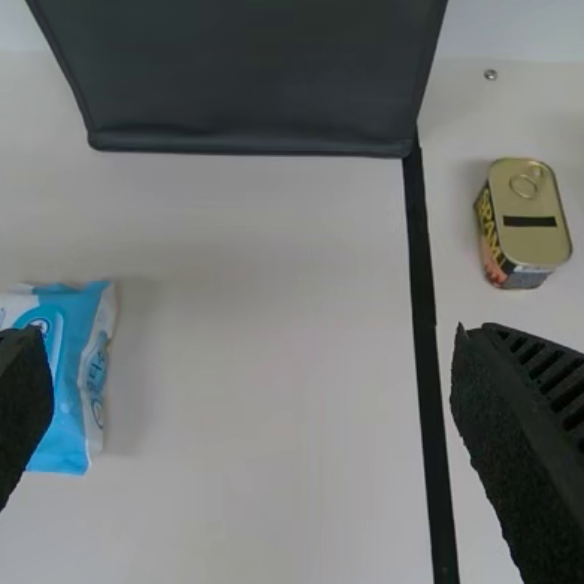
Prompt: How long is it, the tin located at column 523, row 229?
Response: roughly 109 mm

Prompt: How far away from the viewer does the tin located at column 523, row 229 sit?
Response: roughly 461 mm

